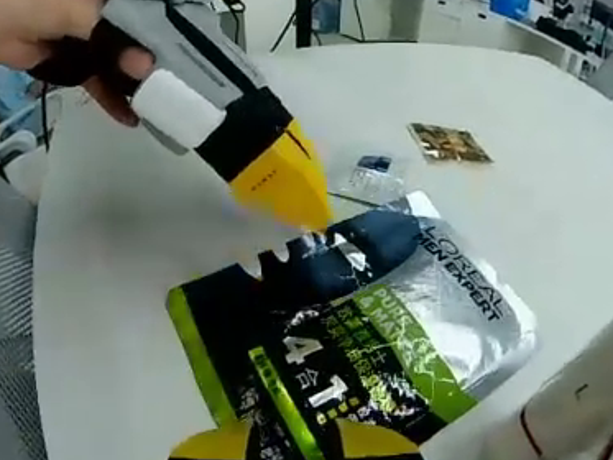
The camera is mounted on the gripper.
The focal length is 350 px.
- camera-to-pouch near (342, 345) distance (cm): 14
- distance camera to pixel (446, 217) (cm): 21
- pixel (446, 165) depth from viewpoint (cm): 25
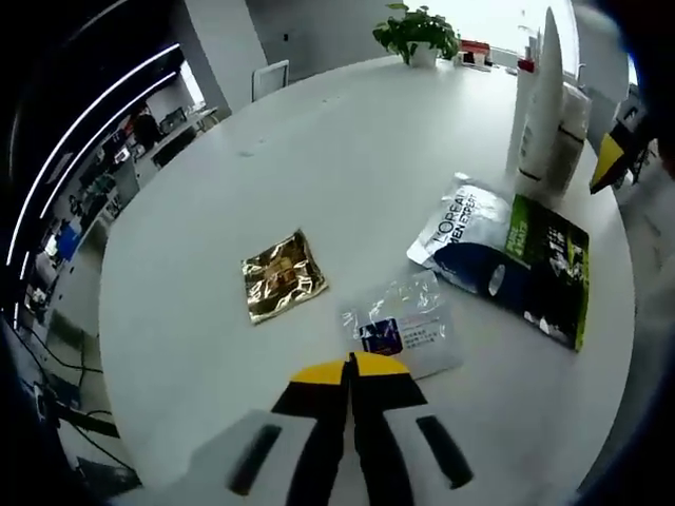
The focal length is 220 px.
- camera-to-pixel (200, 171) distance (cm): 38
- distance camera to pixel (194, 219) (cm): 26
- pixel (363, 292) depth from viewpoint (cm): 15
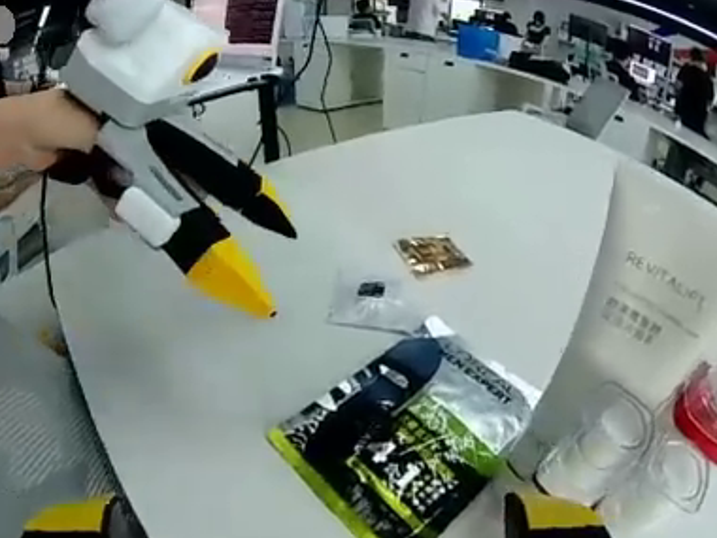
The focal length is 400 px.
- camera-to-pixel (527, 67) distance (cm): 220
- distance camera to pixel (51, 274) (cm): 36
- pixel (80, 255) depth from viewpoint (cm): 39
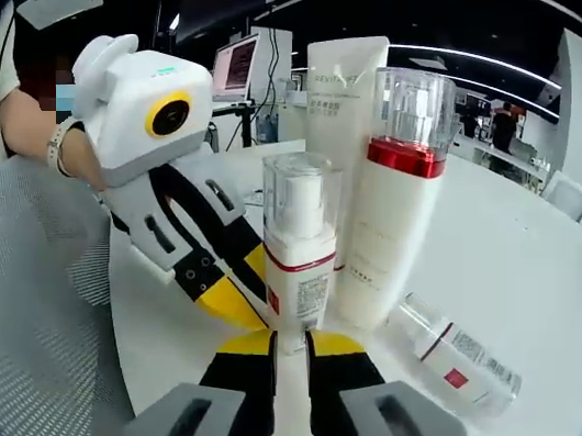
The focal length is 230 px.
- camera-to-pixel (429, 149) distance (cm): 9
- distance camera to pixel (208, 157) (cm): 15
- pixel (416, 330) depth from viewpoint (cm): 13
